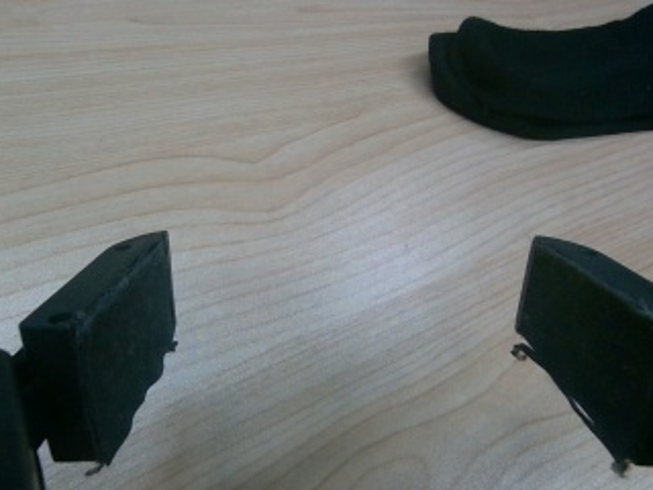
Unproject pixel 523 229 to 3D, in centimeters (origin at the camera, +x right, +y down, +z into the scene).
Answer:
(7.9, -0.6, 18.1)

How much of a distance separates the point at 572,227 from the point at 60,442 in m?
0.19

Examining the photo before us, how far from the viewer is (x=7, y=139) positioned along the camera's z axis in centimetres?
15.6

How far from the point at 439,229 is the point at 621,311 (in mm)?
100

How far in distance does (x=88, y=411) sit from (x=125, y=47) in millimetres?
189

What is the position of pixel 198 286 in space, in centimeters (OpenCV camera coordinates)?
(-4.0, 1.3, 13.7)

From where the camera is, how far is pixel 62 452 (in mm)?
67

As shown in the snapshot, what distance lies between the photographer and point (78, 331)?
0.06m

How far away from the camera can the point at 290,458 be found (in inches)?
4.48

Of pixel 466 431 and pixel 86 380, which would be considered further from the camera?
pixel 466 431

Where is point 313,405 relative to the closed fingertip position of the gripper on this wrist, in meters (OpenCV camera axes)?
(-0.008, 0.037, 0.009)

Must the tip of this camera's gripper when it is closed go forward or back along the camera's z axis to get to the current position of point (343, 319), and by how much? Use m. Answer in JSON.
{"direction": "forward", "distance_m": 0.027}

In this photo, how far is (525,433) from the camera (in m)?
0.13

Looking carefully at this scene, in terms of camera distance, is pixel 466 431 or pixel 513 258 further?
pixel 513 258

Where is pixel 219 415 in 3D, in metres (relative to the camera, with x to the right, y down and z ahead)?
(-0.029, 0.045, 0.116)

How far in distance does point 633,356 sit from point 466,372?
2.79 inches

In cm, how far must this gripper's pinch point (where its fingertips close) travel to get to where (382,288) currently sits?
4.0

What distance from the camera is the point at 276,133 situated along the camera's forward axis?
0.19 m

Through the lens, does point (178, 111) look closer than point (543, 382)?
No

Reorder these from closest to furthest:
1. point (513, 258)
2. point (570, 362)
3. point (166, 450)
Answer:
point (570, 362) < point (166, 450) < point (513, 258)

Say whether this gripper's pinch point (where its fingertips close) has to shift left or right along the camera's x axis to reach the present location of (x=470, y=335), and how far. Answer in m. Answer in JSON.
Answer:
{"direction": "right", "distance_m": 0.042}

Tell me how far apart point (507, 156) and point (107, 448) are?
0.20m

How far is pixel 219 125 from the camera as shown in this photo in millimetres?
182

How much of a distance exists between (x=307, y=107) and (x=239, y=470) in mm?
151

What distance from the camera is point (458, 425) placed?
0.13 m

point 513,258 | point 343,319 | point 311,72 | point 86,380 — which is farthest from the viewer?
point 311,72

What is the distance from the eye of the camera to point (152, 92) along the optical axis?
7.33 inches
